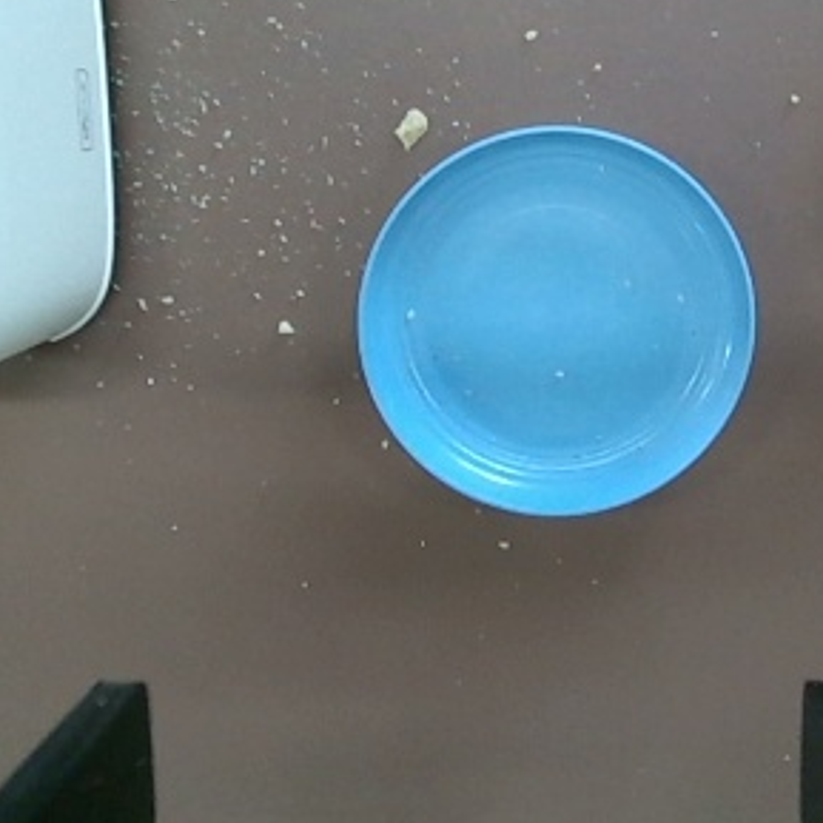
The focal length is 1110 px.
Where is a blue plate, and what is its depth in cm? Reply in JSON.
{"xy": [556, 306], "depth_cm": 56.7}
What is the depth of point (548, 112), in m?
0.556
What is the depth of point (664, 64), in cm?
55.3
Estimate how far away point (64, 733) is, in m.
0.133
